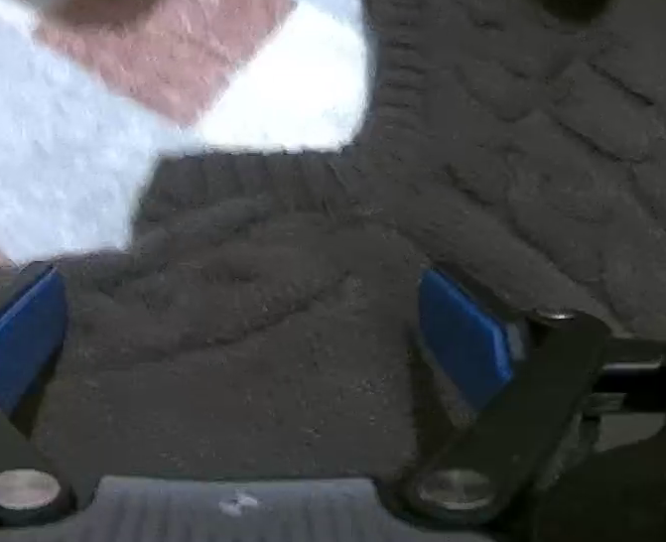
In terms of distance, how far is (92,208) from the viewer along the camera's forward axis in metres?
0.20

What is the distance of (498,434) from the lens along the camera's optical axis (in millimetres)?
78

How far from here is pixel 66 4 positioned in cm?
23.1

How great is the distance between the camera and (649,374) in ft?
0.32

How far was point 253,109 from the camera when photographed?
9.01 inches

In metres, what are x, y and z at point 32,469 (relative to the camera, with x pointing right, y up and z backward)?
(-0.029, -0.021, -0.067)

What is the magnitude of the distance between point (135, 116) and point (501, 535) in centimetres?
18.6

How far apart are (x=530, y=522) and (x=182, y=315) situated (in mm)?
124

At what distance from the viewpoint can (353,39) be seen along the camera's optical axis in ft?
0.81

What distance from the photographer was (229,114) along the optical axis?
0.744 ft

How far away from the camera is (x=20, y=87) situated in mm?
215

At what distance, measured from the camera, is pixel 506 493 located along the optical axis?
0.226 feet

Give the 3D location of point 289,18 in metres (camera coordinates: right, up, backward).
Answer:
(-0.015, 0.088, -0.247)

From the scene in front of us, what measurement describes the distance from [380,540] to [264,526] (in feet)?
0.03

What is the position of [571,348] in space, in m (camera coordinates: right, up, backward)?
(0.032, -0.012, -0.097)
